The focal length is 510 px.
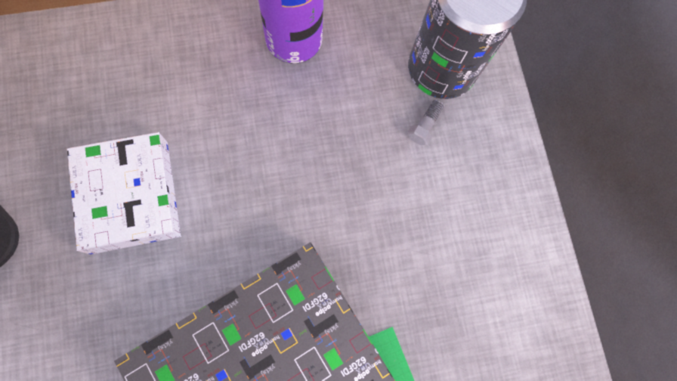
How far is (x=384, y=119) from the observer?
46.9 cm

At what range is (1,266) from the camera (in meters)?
0.420

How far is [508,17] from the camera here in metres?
0.361

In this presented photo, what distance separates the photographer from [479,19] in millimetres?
359

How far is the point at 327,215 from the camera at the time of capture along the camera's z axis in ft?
1.462

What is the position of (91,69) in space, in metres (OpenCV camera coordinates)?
(-0.224, -0.110, 0.467)

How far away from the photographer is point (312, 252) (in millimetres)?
401

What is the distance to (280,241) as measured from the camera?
43.8cm

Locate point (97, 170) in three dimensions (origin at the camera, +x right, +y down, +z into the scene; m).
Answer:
(-0.196, -0.016, 0.417)

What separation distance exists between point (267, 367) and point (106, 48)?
321 mm

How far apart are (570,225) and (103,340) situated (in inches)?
32.76

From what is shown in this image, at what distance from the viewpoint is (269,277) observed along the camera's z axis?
395mm

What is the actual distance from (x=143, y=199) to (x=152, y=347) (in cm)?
11.5

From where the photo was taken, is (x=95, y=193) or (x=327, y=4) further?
(x=327, y=4)

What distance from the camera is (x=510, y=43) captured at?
493mm

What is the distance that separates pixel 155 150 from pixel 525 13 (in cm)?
118.3

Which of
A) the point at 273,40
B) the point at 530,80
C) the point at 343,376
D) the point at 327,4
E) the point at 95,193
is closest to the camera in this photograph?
the point at 343,376

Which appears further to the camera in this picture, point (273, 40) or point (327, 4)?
point (327, 4)

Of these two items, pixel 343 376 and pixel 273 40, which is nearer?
pixel 343 376

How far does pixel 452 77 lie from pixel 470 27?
72 millimetres

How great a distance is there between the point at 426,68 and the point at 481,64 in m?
0.047

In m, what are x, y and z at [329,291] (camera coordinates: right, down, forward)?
(-0.007, 0.078, 0.395)

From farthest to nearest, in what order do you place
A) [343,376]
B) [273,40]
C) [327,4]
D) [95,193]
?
[327,4], [273,40], [95,193], [343,376]
